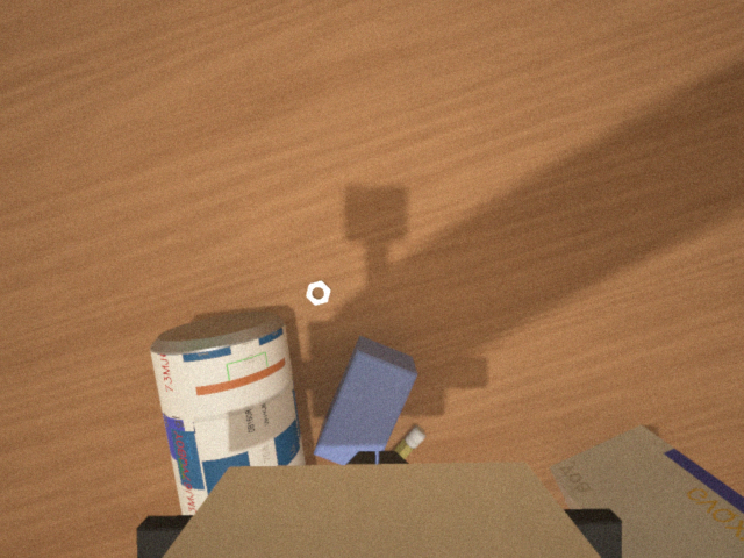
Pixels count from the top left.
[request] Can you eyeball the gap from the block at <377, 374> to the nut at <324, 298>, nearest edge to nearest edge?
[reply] 3.0 cm
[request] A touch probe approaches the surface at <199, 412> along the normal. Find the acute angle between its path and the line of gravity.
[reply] 1°
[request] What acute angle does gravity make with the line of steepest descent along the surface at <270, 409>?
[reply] 35°
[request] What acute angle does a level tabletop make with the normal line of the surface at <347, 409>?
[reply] 90°
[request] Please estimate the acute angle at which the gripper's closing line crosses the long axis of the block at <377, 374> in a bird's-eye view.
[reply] 66°
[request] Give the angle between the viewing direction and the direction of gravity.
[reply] 7°
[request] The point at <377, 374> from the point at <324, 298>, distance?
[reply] 5.6 cm
